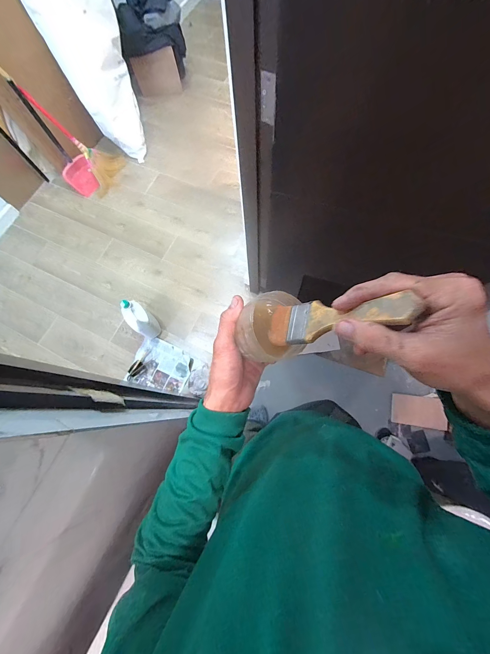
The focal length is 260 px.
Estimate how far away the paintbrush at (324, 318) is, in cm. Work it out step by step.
Edge pixels: (269, 329), (425, 306)
True span parallel to the image plane: about 14.6 cm
Span in the image = sqrt((425 - 269)^2 + (329 - 306)^2) = 158 px
Distance from the camera = focal length * true span / span in the image = 260 * 14.6 / 158 = 24.0 cm
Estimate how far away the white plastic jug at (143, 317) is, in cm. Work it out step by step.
Edge pixels: (120, 302), (159, 336)
True span parallel to the image plane: about 29.3 cm
Span in the image = sqrt((159 - 120)^2 + (336 - 302)^2) = 52 px
Distance from the camera = focal length * true span / span in the image = 260 * 29.3 / 52 = 146.5 cm
